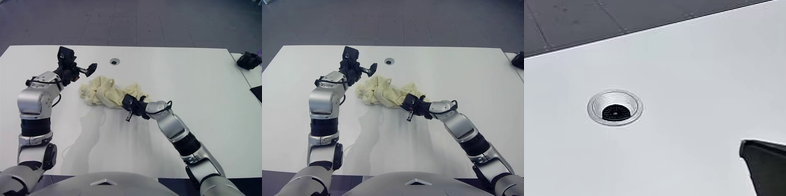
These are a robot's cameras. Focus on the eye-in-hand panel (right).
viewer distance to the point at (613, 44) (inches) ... 18.9
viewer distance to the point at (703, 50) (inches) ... 18.6
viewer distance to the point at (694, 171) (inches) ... 11.3
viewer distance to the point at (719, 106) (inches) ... 14.4
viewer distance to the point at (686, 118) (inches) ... 13.7
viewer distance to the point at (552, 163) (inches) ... 11.2
